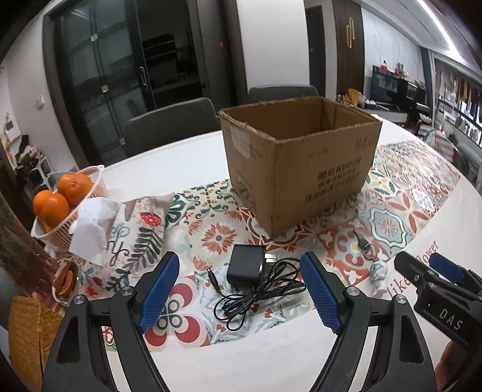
| which nearer the patterned tile runner vs the dark grey power adapter seen at column 246, row 268 | The dark grey power adapter. |
| the box range from camera | 0.181 m. |
| the dark grey power adapter seen at column 246, row 268 width, estimated | 0.043 m. |
| spatial distance the box seen at column 298, row 155 to the dark grey power adapter seen at column 246, row 268 | 0.138 m. |
